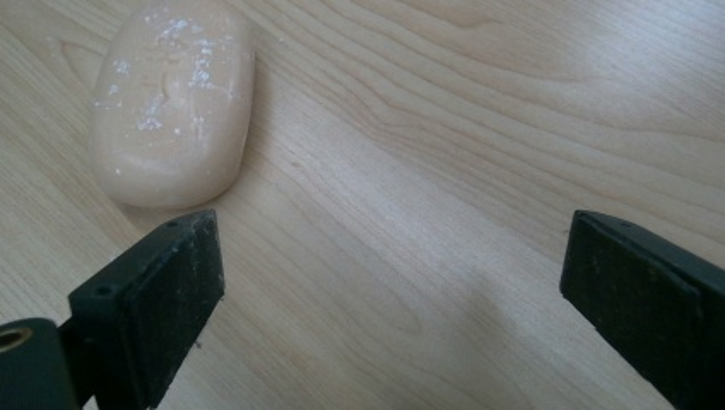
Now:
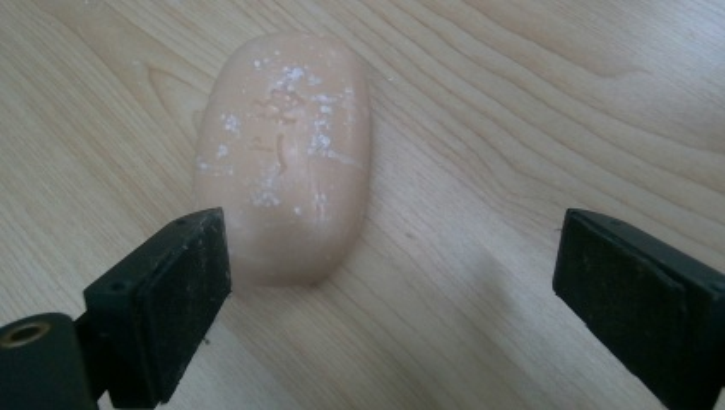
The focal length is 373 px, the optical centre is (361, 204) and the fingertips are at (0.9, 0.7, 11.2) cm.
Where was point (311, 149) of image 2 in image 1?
[191, 82]
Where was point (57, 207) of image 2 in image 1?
out of view
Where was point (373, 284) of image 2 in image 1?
[261, 206]
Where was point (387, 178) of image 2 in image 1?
[276, 119]
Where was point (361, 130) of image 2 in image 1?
[240, 68]
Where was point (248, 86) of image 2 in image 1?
[138, 36]
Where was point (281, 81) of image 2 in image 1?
[167, 30]
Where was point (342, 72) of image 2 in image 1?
[223, 23]
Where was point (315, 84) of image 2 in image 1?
[197, 32]
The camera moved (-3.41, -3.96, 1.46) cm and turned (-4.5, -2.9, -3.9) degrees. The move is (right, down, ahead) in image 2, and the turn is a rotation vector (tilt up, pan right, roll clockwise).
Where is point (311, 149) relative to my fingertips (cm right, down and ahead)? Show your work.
In image 1: (191, 82)
Lens distortion: small
Corrected for the turn = (191, 82) rotated by (4.5, 2.9, 3.9) degrees = (218, 41)
Disparity in y = 41 - 149 = -108 px
Pixels from centre = 41 - 204 = -163 px
Depth = (focal length × move down - pixels from centre × move ahead) / disparity = (373 × (-3.96) - (-163) × 1.46) / (-108) = (-1477.08 - (-237.98)) / (-108) = -1239.1 / (-108) = 11.5 cm
Right of the camera = (x - centre x) × depth / focal length = (311 - 361) × 11.5 / 373 = -1.5 cm
Down from the camera = (y - centre y) × depth / focal length = (149 - 204) × 11.5 / 373 = -1.7 cm
Offset = (right, down, depth) - fingertips = (-1.5, -1.7, 11.5) - (0.9, 0.7, 11.2) = (-2.4, -2.4, 0.3) cm
If I closed now, would that point be between the fingertips? no
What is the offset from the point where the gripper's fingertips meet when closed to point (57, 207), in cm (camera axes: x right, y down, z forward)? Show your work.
In image 1: out of view, so can't triangulate
Depth by eye ≈ 14.2 cm
Right of the camera = (x - centre x) × depth / focal length = (57 - 361) × 14.2 / 373 = -11.6 cm
Down from the camera = (y - centre y) × depth / focal length = (207 - 204) × 14.2 / 373 = 0.1 cm
Offset = (right, down, depth) - fingertips = (-11.6, 0.1, 14.2) - (0.9, 0.7, 11.2) = (-12.5, -0.6, 3.0) cm
If I closed now, would that point be between the fingertips? no
